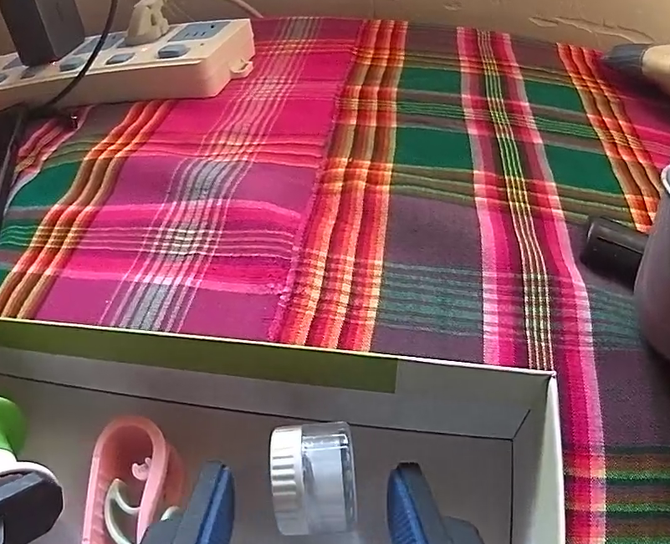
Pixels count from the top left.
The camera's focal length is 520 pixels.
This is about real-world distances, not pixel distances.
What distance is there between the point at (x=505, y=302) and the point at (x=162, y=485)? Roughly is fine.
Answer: 12 centimeters
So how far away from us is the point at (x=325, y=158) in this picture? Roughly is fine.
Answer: 24 centimeters
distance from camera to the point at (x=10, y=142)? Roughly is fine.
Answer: 27 centimeters
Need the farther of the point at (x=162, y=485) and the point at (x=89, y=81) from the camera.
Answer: the point at (x=89, y=81)
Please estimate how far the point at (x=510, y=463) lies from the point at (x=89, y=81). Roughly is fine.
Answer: 32 centimeters
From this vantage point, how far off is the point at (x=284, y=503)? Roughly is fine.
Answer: 10 centimeters
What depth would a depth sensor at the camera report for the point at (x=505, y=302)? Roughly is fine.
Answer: 17 centimeters
